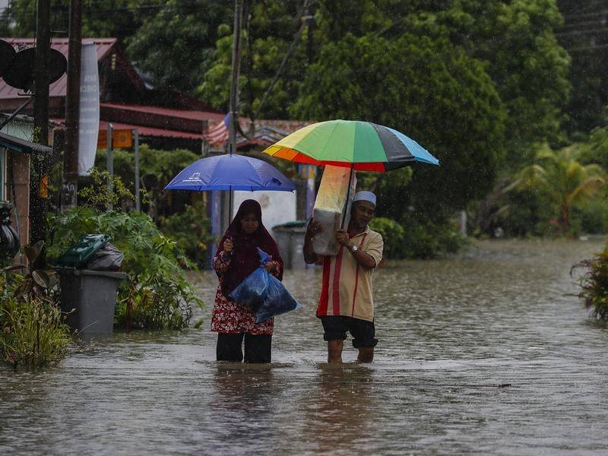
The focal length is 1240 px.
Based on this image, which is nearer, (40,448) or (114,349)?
(40,448)

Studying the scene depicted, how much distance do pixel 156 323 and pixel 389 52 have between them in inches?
825

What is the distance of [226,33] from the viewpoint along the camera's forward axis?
127ft

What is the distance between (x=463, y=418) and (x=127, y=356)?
4.13m

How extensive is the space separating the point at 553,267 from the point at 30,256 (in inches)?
849

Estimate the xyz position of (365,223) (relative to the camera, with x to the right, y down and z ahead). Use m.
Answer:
(0.50, -0.04, 10.12)

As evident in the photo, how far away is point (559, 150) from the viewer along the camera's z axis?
61.6 meters

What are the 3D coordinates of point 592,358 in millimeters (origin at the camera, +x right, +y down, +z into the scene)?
(2674, 1209, 11539)

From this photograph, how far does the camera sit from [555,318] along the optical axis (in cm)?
1633

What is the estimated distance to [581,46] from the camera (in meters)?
60.2

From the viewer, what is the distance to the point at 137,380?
9.48m

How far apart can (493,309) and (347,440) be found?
11061mm

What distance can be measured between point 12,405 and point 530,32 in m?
36.2

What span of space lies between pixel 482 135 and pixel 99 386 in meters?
26.6

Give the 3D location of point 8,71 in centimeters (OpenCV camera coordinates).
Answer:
(-333, -176, 1402)

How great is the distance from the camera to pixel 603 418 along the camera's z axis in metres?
7.93

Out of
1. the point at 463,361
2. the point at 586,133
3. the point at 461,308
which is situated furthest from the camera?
the point at 586,133

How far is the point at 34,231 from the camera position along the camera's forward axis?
13391mm

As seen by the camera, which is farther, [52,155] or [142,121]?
[142,121]

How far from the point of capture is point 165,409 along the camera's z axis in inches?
319

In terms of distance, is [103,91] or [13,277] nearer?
[13,277]

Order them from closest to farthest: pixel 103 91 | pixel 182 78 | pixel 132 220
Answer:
pixel 132 220 < pixel 103 91 < pixel 182 78

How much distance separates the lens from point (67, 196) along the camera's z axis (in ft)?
51.7
